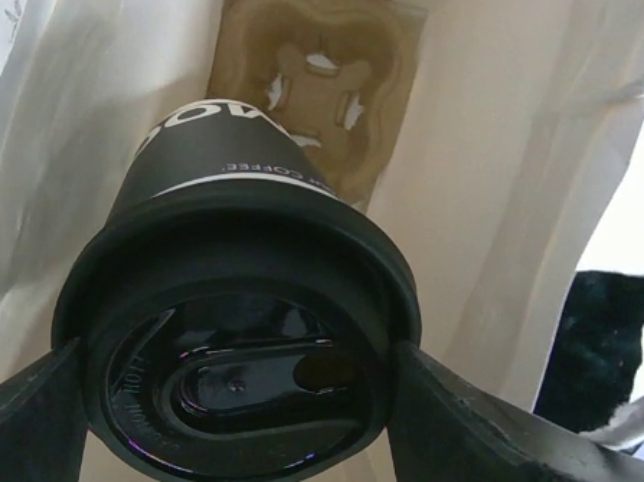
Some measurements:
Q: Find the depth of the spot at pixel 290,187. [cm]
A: Around 13 centimetres.
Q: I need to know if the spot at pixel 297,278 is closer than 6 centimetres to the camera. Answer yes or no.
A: No.
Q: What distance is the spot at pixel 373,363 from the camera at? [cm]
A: Around 13 centimetres.
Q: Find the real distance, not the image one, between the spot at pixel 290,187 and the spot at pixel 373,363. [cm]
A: Around 4 centimetres.
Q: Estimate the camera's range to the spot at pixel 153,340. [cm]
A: Around 12 centimetres.
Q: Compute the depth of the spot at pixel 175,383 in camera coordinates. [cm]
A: Around 13 centimetres.
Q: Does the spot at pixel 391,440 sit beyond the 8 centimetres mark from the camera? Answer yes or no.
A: Yes.
